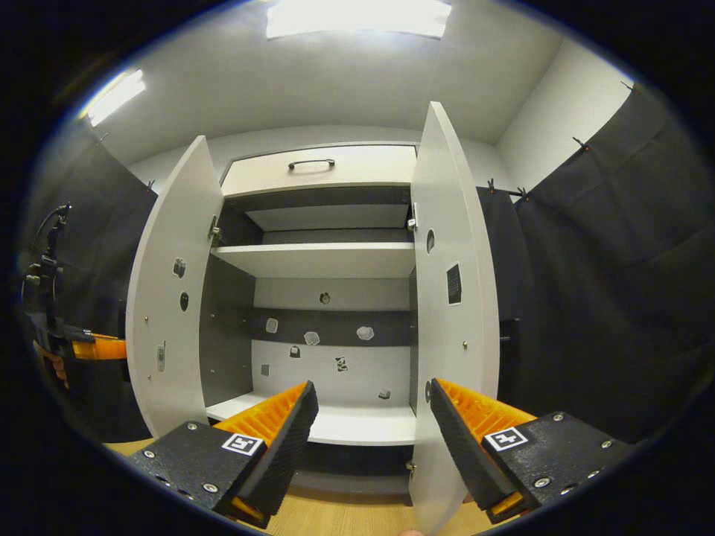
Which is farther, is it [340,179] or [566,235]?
[566,235]

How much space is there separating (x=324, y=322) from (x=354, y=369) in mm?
71

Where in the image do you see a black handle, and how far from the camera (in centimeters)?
(310,162), 21.3 centimeters

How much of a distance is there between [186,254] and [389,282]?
8.51 inches

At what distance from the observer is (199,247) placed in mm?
166

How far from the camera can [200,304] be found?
0.557 ft

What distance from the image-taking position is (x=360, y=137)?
2.419 feet

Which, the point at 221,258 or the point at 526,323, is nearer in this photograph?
the point at 221,258

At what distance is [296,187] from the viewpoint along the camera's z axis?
20.5 centimetres

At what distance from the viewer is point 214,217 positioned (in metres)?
0.19

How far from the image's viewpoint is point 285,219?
0.902 ft

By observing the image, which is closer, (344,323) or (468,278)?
(468,278)

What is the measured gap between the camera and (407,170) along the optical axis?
195 millimetres

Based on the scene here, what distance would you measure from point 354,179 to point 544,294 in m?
0.38

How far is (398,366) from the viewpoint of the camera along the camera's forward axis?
24.3 centimetres

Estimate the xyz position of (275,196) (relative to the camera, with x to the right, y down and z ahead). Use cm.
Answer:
(-8.2, -8.0, 21.8)

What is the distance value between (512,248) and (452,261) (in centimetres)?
39.3

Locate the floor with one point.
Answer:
(338, 514)

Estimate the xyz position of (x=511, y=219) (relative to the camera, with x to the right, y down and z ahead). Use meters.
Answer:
(0.313, -0.116, 0.405)
